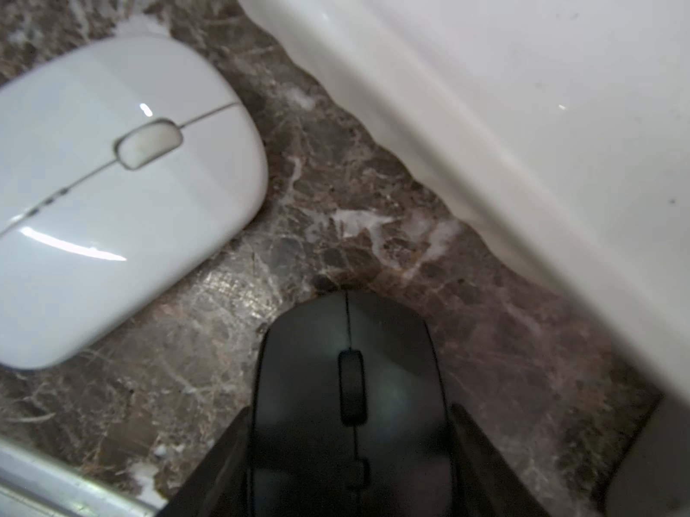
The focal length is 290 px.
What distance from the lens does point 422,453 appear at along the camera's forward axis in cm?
7.1

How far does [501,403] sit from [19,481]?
0.611 feet

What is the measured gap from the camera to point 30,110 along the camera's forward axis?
0.071m

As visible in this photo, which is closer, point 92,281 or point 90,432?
point 92,281

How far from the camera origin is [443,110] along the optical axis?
9.5 centimetres

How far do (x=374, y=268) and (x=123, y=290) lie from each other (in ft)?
0.245

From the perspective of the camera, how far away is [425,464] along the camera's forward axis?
7.0cm

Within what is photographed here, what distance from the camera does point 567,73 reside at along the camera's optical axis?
9.3 cm

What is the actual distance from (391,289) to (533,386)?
0.212 feet

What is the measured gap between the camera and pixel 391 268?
0.102 m

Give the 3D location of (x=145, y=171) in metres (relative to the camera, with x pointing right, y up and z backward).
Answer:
(-0.052, 0.021, -0.075)

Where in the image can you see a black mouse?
[349,354]

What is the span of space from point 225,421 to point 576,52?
16.9 centimetres

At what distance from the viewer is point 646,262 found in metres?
0.101

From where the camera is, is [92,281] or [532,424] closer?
[92,281]

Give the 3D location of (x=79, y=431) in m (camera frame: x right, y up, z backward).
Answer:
(-0.100, -0.061, -0.109)

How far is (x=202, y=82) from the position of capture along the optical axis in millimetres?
81
